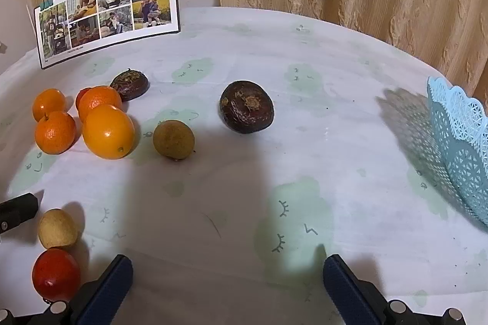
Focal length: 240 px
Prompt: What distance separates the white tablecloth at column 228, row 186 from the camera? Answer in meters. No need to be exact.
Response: In this image, the depth of the white tablecloth at column 228, row 186 is roughly 0.14 m.

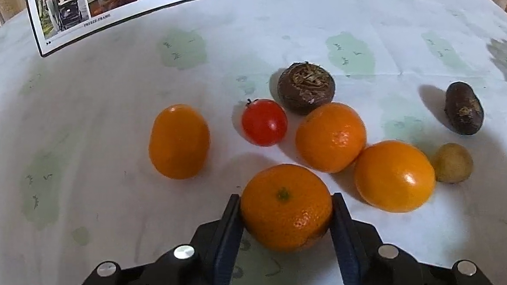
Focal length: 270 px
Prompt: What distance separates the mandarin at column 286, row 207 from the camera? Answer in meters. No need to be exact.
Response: In this image, the depth of the mandarin at column 286, row 207 is roughly 0.10 m.

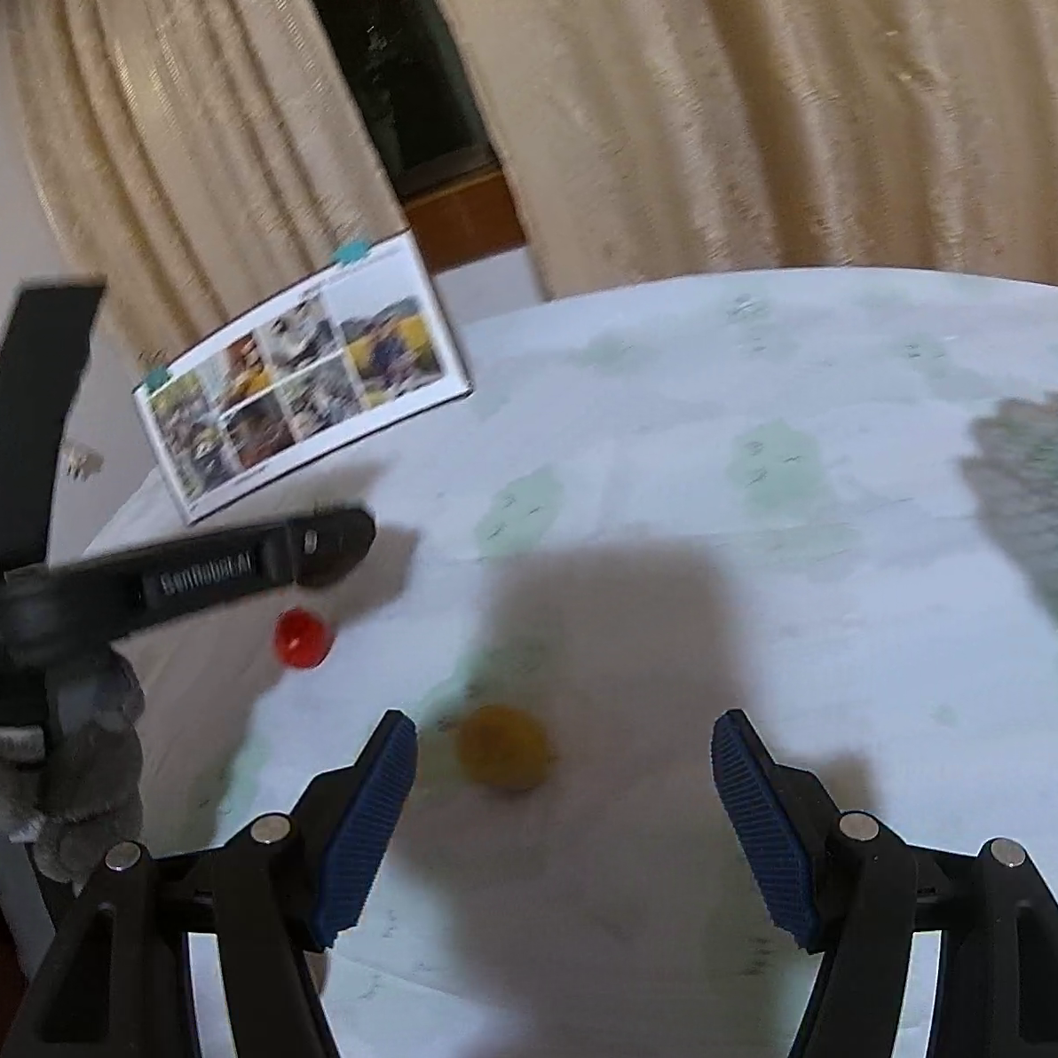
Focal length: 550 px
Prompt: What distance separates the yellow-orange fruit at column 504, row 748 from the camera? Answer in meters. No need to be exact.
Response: In this image, the depth of the yellow-orange fruit at column 504, row 748 is roughly 0.15 m.

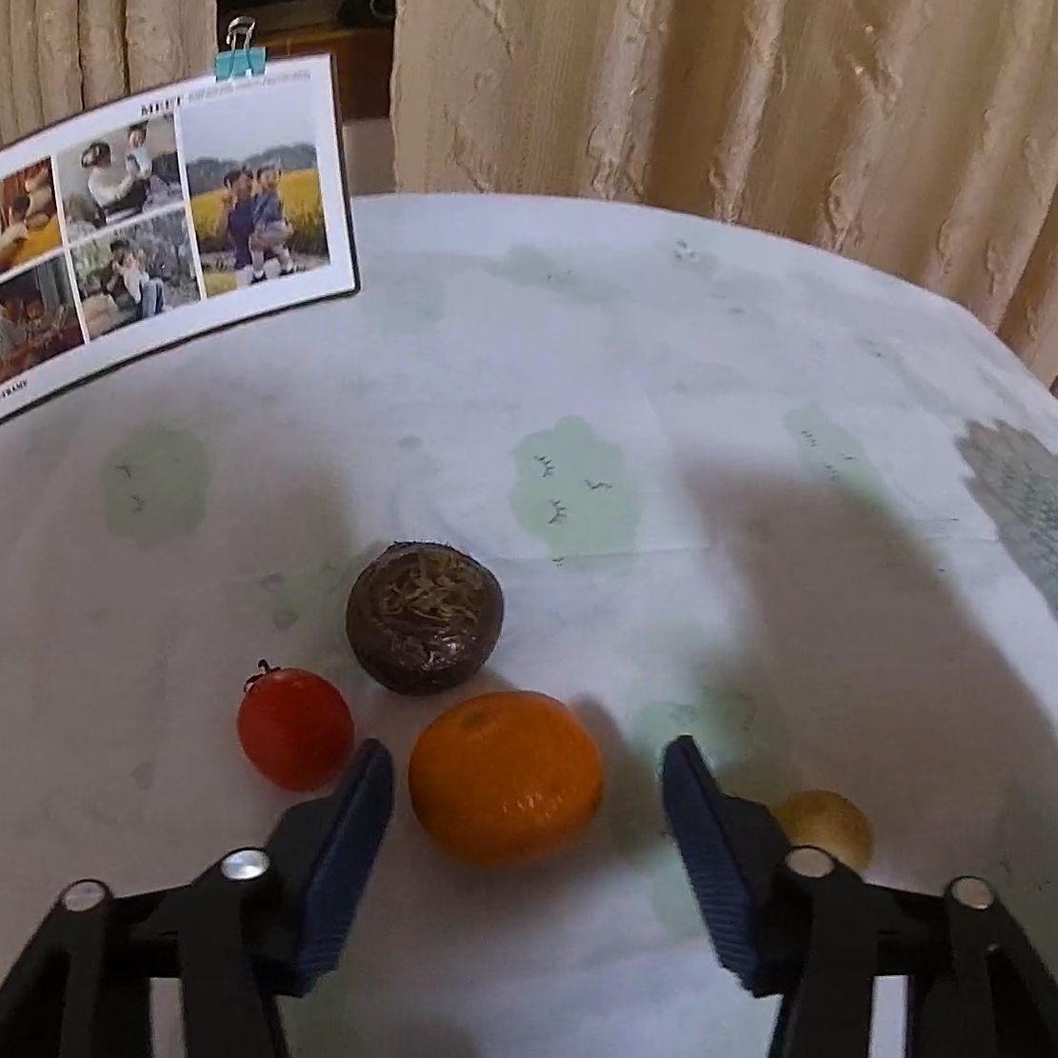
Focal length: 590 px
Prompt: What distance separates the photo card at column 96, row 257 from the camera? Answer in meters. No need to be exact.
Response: In this image, the depth of the photo card at column 96, row 257 is roughly 0.19 m.

